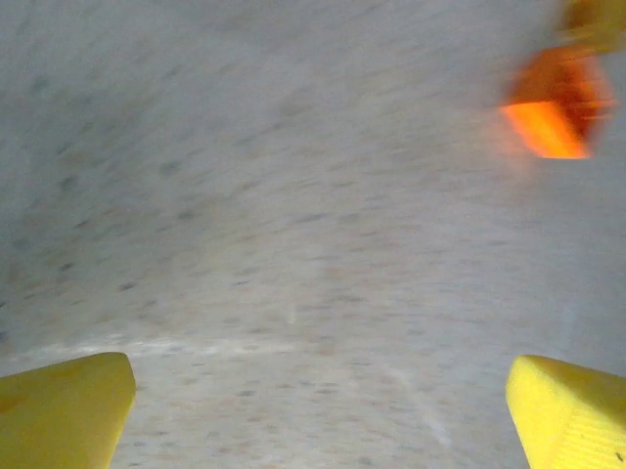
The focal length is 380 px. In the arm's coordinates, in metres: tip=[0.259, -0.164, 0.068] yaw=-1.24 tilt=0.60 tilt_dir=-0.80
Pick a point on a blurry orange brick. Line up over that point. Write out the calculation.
Blurry orange brick: pixel (553, 103)
Spot straight below the gripper: (236, 294)
Gap right in the picture: about 0.148 m
Gap up in the picture: about 0.074 m
Picture right, in the arm's axes = (cos(yaw), sin(yaw)) = (cos(-1.24), sin(-1.24)) = (0.325, -0.946)
Picture up, in the arm's axes = (-sin(yaw), cos(yaw)) = (0.946, 0.325)
Move = gap right * picture right + gap up * picture up = 0.148 * (0.325, -0.946) + 0.074 * (0.946, 0.325) = (0.118, -0.116) m
Target = tip + move = (0.259, -0.164) + (0.118, -0.116) = (0.377, -0.280) m
Distance to move = sqrt(0.118^2 + (-0.116)^2) = 0.165 m
Already lined up (within 0.02 m)? 0.165 >= 0.02, so no
